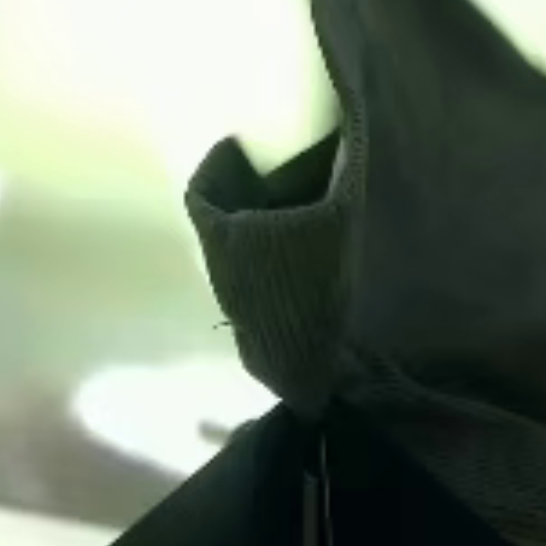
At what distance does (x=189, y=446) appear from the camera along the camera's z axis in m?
0.35

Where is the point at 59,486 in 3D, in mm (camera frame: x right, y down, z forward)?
(-87, 88, 358)

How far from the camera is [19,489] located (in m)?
0.36

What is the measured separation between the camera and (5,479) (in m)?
0.36

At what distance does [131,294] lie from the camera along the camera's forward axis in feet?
1.13

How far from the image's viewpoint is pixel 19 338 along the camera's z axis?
1.154ft

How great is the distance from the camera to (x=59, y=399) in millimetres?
352

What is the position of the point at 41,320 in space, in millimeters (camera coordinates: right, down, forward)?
(-93, 19, 350)

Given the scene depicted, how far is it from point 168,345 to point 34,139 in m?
0.10

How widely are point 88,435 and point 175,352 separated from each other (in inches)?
2.01

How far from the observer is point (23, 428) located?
1.166ft

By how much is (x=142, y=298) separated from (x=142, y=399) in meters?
0.04

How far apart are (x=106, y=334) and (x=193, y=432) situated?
0.05 m

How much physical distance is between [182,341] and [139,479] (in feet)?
0.20

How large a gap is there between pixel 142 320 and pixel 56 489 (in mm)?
81

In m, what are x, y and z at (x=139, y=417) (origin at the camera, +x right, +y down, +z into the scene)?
(-0.053, 0.058, 0.348)

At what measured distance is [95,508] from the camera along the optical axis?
35.7 cm

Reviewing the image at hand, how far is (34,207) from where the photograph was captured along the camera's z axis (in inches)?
13.69
